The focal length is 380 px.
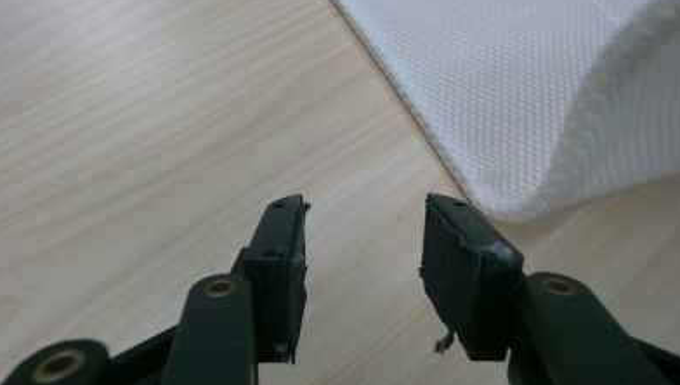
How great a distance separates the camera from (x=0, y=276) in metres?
0.135

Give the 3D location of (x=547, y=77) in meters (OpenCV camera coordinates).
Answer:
(0.106, -0.059, 0.194)

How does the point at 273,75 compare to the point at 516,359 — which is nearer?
the point at 516,359

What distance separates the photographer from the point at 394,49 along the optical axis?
193mm

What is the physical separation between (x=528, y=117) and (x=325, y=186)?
10.5 centimetres

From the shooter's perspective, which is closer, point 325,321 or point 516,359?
point 516,359

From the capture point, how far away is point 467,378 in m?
0.134

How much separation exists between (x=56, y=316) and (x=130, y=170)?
0.060 m

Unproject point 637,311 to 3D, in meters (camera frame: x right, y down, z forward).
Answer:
(0.118, 0.047, 0.148)

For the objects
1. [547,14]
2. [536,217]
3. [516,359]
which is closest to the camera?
[516,359]

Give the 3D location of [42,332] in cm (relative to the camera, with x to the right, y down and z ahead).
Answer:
(-10.4, 4.9, 12.9)

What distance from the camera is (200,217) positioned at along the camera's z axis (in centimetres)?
15.0

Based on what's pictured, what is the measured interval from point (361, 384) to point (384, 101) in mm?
122

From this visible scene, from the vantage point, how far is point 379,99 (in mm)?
181

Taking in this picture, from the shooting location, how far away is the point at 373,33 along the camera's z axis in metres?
0.196

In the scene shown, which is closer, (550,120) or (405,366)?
(405,366)

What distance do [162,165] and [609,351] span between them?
0.158 m

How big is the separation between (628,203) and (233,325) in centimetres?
18.2

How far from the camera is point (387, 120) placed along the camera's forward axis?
0.176 metres

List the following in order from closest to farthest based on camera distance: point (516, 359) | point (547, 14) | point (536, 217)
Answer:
point (516, 359) < point (536, 217) < point (547, 14)

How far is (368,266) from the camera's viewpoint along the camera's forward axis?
0.147 meters

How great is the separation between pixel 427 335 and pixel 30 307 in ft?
0.472

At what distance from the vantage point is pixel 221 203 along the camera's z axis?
0.153m
